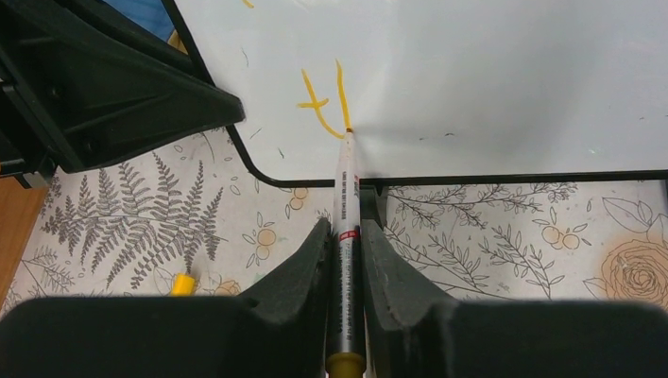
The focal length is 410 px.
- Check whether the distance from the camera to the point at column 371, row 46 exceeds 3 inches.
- yes
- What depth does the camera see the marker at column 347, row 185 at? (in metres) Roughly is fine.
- 0.17 metres
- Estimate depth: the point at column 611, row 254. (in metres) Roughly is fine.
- 0.21 metres
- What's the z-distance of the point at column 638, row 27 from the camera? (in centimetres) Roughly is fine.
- 14 centimetres
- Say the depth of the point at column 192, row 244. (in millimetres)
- 284 millimetres
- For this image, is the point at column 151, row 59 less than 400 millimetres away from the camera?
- yes
